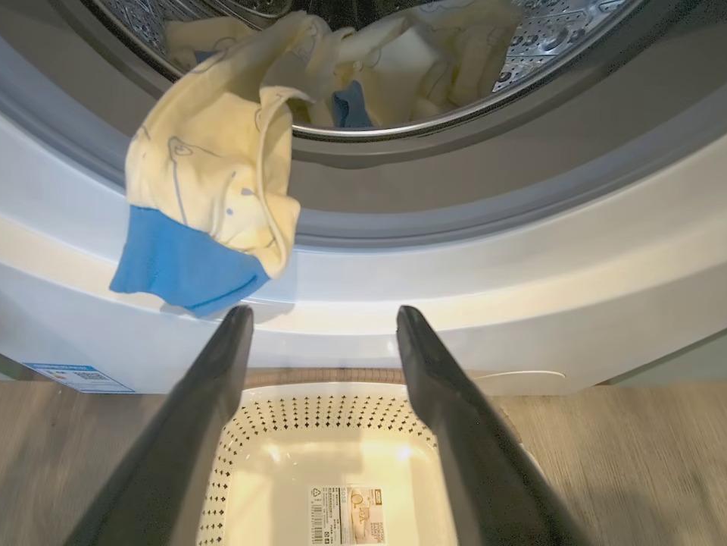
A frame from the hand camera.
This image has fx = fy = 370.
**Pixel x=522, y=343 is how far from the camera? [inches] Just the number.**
11.9

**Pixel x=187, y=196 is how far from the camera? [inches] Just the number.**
6.0

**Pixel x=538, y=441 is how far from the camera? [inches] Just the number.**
18.8

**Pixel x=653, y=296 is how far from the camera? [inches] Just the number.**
9.4

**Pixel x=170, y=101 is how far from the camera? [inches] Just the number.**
6.3

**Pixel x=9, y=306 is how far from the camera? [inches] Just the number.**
8.7

